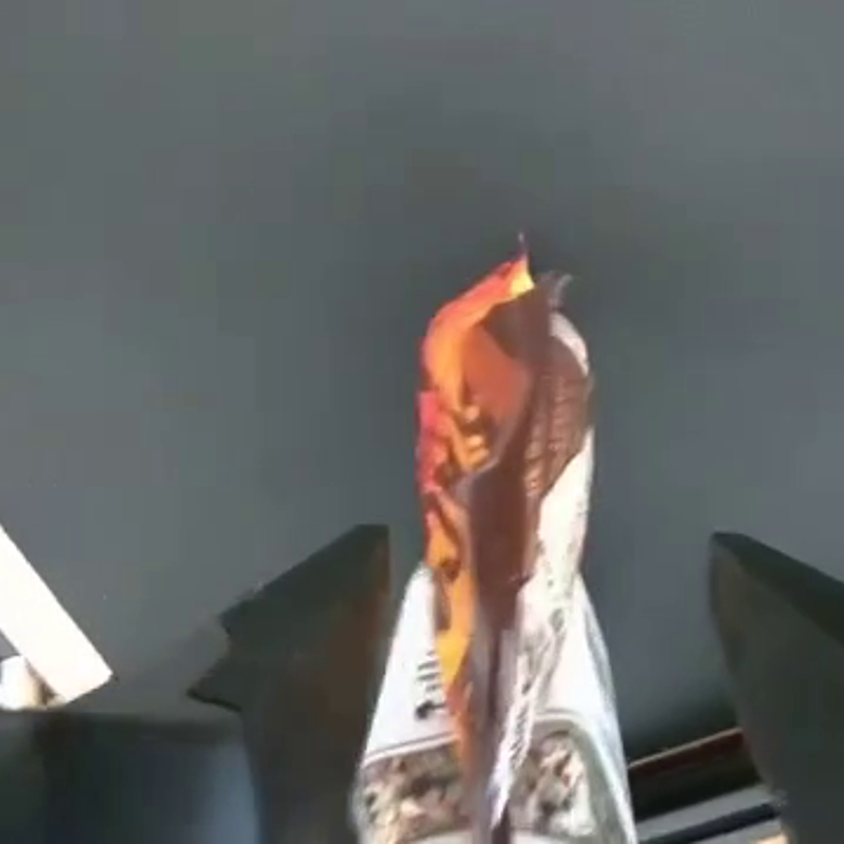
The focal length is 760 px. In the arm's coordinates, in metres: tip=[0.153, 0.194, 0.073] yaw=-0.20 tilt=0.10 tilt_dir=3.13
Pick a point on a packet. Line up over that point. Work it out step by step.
Packet: at (487, 624)
Where the gripper would land: (556, 553)
Gap right in the picture: about -0.009 m
Gap up in the picture: about -0.002 m
Picture right, in the arm's axes = (cos(yaw), sin(yaw)) = (cos(-0.20), sin(-0.20)) = (0.980, -0.199)
Picture up, in the arm's axes = (-sin(yaw), cos(yaw)) = (0.199, 0.980)
Move = gap right * picture right + gap up * picture up = -0.009 * (0.980, -0.199) + (-0.002) * (0.199, 0.980) = (-0.009, 0.000) m
Target = tip + move = (0.153, 0.194) + (-0.009, 0.000) = (0.144, 0.194) m
Length of the move = sqrt((-0.009)^2 + 0.000^2) = 0.009 m
Lined up before the move (within 0.02 m)? 0.009 < 0.02, so yes
